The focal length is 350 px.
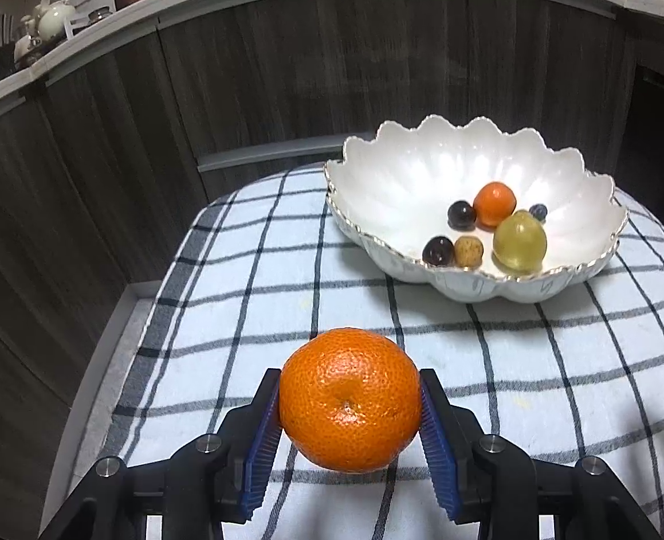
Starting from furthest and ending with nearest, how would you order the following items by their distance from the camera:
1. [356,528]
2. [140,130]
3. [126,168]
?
[126,168], [140,130], [356,528]

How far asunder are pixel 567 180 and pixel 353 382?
35.2 cm

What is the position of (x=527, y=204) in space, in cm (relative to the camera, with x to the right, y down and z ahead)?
(21.5, -7.5, 34.3)

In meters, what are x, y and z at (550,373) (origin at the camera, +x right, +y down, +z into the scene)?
(0.151, 0.070, 0.201)

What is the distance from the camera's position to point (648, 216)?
30.5cm

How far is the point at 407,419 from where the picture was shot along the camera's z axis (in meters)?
0.091

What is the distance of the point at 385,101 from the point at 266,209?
390 millimetres

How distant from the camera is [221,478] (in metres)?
0.064

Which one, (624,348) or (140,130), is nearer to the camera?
(624,348)

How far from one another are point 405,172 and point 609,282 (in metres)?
0.249

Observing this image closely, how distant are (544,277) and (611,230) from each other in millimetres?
117

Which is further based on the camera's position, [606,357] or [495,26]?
[495,26]

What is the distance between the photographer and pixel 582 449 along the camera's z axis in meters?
0.155

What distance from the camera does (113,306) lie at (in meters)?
0.892

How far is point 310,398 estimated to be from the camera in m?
0.093

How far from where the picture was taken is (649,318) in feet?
0.681

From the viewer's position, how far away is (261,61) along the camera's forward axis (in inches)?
22.54

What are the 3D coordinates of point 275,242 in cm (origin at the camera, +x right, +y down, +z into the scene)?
(-5.6, -2.7, 34.5)

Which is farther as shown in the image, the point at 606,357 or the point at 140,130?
the point at 140,130

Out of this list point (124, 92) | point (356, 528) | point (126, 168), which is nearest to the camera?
point (356, 528)

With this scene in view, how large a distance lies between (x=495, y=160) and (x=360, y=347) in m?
0.363

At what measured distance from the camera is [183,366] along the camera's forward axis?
24.4 centimetres

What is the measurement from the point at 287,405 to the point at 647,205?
83.9cm
